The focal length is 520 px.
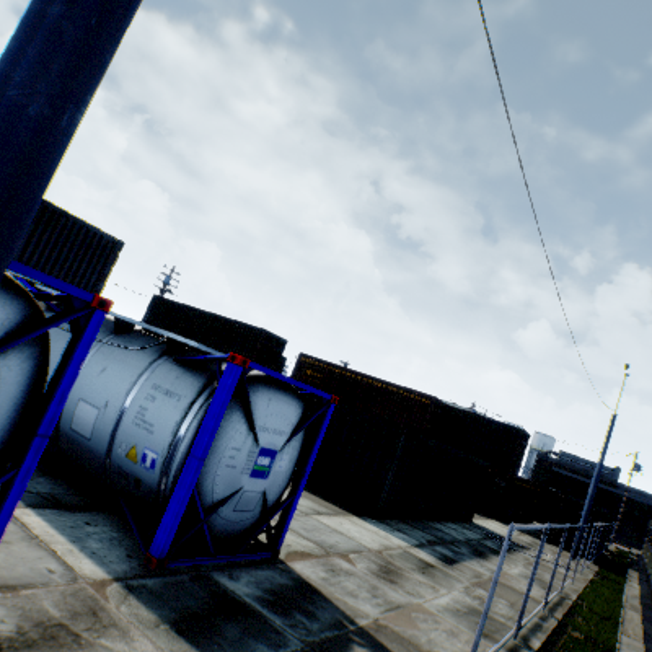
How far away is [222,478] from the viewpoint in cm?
780

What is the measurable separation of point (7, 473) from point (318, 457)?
44.3ft

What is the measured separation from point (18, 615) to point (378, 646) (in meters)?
4.59

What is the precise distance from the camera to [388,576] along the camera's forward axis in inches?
426

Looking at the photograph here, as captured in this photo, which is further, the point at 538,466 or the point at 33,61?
the point at 538,466

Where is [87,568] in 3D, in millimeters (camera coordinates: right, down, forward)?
(-2848, 2898, 6344)

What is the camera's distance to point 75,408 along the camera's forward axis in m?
8.86

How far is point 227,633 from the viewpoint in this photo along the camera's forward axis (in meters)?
6.04

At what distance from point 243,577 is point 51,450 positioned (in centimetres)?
438

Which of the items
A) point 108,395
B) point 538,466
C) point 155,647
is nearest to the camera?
point 155,647

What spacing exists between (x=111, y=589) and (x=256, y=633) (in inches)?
69.6

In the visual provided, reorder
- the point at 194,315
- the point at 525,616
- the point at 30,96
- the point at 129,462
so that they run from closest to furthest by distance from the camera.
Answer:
the point at 30,96
the point at 129,462
the point at 525,616
the point at 194,315

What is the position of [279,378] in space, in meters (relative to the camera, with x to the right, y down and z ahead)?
(-0.73, 0.84, 8.26)

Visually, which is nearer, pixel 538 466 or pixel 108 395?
pixel 108 395

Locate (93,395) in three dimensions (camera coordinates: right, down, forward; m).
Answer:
(-3.83, 1.15, 8.73)

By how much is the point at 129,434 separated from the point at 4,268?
22.1 ft

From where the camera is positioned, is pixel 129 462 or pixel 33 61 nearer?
pixel 33 61

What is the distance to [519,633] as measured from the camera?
1029 centimetres

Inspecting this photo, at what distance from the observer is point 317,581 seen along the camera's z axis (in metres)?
8.90

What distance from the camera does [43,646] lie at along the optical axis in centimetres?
464

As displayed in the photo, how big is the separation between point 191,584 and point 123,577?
0.94 m

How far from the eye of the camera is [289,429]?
890 cm

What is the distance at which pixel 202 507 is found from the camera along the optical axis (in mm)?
7707
